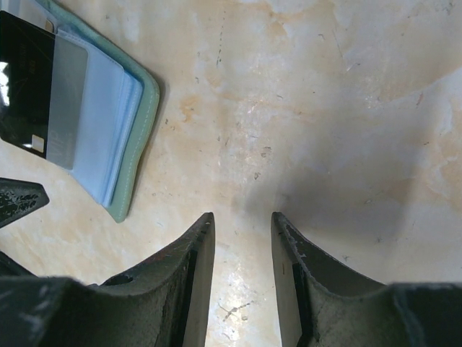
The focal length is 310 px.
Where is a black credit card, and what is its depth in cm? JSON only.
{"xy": [25, 41], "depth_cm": 17.7}
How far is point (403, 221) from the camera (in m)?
0.122
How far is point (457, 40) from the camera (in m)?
0.098
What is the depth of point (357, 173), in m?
0.126
